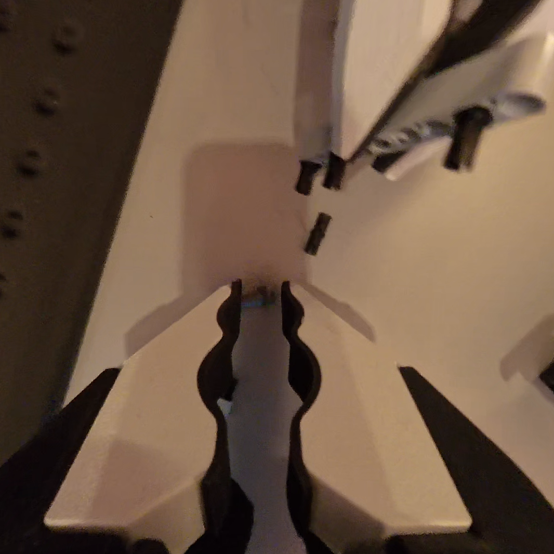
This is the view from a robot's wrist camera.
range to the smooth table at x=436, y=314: 16.5 cm
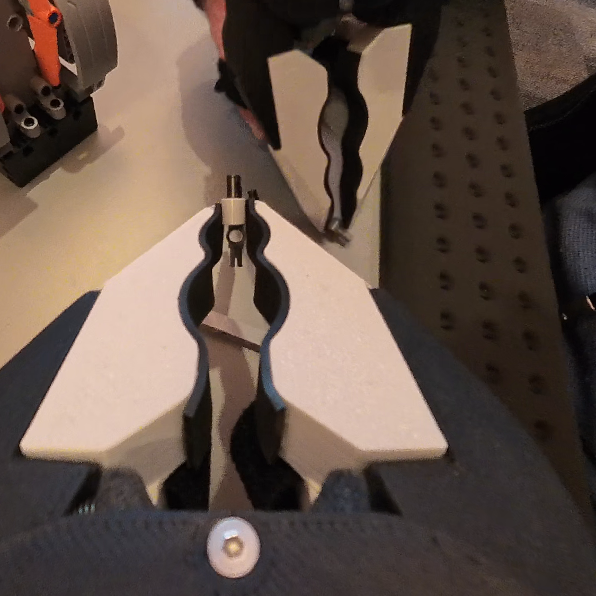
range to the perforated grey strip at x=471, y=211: 25.9 cm
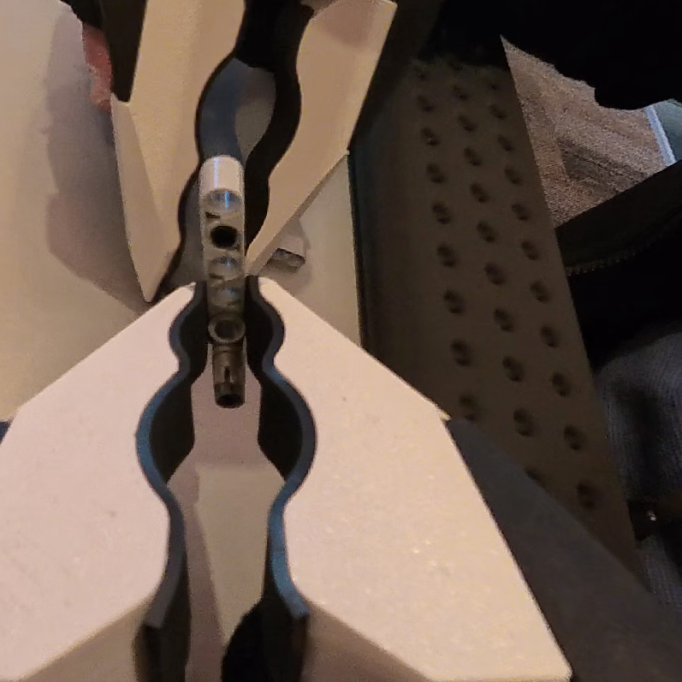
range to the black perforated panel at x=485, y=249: 28.9 cm
